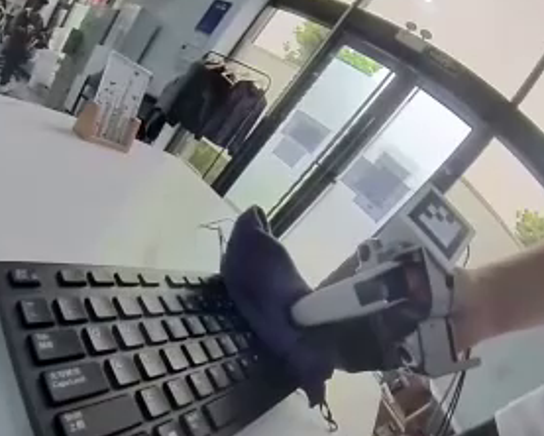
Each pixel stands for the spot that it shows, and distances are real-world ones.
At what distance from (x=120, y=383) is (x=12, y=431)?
5.2cm

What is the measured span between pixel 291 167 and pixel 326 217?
59.9 cm

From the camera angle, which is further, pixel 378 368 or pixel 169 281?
pixel 378 368

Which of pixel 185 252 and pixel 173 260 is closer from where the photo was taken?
pixel 173 260

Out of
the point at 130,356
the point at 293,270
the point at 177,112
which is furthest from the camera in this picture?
the point at 177,112

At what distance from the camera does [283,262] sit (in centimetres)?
26.8

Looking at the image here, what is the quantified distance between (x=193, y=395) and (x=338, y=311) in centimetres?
14.9

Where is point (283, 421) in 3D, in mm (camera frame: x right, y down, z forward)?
(23, 158, 214)

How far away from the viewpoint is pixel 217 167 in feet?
11.602

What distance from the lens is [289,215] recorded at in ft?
10.301

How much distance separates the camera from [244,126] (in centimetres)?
315.9

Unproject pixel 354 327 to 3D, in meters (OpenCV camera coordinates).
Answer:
(0.080, 0.093, 0.278)

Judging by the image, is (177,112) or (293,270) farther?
(177,112)

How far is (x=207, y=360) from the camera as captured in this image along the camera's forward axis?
0.164 m

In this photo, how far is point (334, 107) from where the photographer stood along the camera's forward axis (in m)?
3.186

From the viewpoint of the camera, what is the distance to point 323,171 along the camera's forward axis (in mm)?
3101

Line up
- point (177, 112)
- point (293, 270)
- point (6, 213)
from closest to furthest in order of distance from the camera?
point (6, 213) → point (293, 270) → point (177, 112)

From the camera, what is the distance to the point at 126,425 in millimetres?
89

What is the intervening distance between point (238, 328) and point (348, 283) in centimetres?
9.7

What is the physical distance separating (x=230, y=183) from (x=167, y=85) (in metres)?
1.322

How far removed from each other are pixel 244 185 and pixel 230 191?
171mm

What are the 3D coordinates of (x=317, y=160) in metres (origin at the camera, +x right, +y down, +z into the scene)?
(0.433, -0.548, 3.152)

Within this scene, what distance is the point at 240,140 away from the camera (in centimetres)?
326.7
